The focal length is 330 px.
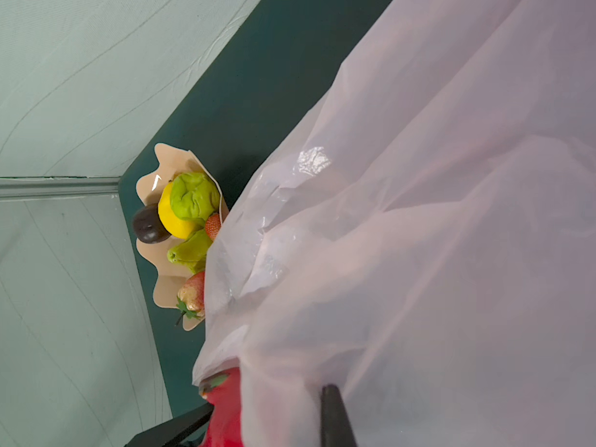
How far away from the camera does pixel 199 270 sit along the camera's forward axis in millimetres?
507

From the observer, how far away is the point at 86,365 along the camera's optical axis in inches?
26.58

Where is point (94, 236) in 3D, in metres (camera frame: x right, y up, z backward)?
(-0.446, -0.025, -0.749)

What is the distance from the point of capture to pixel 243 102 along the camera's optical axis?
45.4 centimetres

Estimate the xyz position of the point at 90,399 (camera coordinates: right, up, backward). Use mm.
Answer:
(-401, -320, -666)

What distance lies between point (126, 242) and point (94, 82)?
1.250 ft

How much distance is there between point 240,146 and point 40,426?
593mm

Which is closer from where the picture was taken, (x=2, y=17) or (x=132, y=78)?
(x=2, y=17)

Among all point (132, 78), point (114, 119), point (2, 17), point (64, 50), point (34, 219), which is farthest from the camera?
point (34, 219)

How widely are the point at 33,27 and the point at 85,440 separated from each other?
25.53 inches

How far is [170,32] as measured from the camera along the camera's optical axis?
45.6cm

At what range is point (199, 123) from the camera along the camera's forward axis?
1.742 feet

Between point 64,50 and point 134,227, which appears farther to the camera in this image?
point 134,227

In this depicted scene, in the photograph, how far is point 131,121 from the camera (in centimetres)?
62.0

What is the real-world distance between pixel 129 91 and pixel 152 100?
4.4cm

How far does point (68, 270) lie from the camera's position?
0.702 m

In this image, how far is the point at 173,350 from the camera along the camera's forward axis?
0.689 meters
